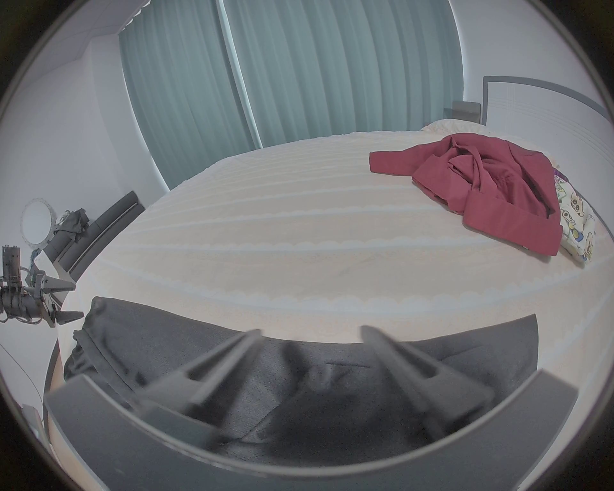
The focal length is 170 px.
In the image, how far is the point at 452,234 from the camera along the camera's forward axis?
0.539ft

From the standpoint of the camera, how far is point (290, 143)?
3.103 feet

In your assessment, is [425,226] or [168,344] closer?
[168,344]

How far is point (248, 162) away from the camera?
2.383 feet

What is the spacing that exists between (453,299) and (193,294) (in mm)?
274

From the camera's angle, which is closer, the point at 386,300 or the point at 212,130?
the point at 386,300

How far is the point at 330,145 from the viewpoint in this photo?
0.662 meters

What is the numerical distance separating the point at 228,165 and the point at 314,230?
872mm

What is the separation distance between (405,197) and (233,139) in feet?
5.463

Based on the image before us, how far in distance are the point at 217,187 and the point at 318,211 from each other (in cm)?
43.9

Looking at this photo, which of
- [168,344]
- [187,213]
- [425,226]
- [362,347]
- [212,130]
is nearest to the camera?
[362,347]

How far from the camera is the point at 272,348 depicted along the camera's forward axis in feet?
0.369

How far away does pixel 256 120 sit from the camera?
3.902 ft

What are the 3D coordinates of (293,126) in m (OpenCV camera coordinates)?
(-0.108, -0.989, 1.188)

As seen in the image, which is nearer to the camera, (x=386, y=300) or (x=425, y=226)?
(x=386, y=300)

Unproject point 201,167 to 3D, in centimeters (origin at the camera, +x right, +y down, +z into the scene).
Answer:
(-119.9, -88.6, 158.9)

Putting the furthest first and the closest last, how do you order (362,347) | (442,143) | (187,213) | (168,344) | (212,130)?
(212,130), (187,213), (442,143), (168,344), (362,347)

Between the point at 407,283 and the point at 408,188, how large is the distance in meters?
0.209

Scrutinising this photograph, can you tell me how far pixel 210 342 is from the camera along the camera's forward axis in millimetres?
121

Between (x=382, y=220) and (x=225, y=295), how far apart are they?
0.703 feet

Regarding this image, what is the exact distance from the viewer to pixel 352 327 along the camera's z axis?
0.119m

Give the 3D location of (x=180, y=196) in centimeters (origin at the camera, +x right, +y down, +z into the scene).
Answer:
(-55.9, -21.9, 60.6)

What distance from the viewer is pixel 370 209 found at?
23.3 cm
